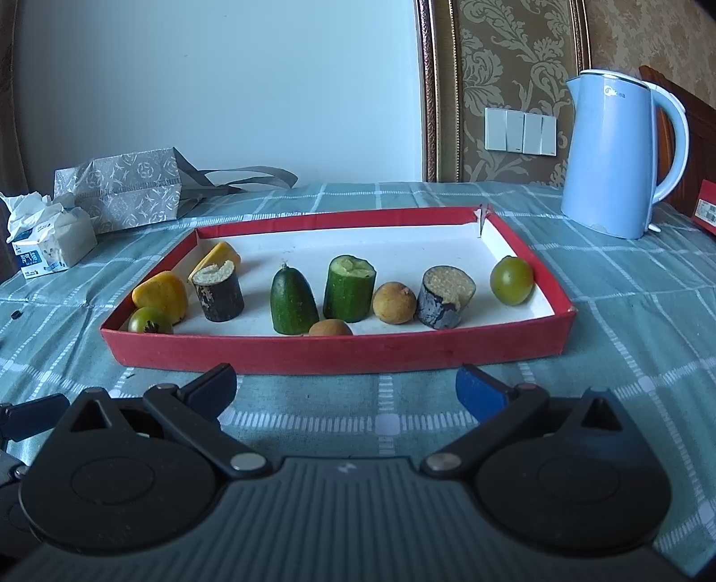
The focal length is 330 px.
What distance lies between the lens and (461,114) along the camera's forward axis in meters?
0.569

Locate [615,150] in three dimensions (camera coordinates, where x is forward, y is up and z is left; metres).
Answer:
(0.310, 0.181, -0.363)

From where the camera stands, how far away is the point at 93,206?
0.443 m

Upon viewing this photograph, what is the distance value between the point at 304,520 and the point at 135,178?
0.565 metres

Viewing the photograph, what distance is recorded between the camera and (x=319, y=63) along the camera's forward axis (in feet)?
1.969

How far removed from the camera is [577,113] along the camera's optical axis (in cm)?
35.4

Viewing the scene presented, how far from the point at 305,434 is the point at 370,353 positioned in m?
0.055

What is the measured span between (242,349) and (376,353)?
74mm

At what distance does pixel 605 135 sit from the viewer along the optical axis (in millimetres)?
315

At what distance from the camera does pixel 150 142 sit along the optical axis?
27.28 inches

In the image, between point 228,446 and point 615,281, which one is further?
point 615,281

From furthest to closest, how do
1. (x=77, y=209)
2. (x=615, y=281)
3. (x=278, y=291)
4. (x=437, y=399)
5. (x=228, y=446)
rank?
(x=77, y=209) > (x=615, y=281) > (x=278, y=291) > (x=437, y=399) > (x=228, y=446)

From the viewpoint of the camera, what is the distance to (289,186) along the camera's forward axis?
1.908 feet

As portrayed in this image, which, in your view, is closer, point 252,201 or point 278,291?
point 278,291

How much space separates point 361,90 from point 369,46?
0.105 metres

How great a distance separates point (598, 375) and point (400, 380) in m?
0.134

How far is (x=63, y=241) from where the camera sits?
1.163ft

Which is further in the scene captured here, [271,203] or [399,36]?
[399,36]

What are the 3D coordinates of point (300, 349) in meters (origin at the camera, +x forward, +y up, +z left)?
(0.176, -0.035, 0.024)

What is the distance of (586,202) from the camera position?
368 millimetres

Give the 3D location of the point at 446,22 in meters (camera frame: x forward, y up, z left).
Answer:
(0.472, 0.504, -0.194)

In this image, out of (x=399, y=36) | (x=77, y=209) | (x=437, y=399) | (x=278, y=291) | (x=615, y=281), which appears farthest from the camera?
(x=399, y=36)

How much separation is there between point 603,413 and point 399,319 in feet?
0.514
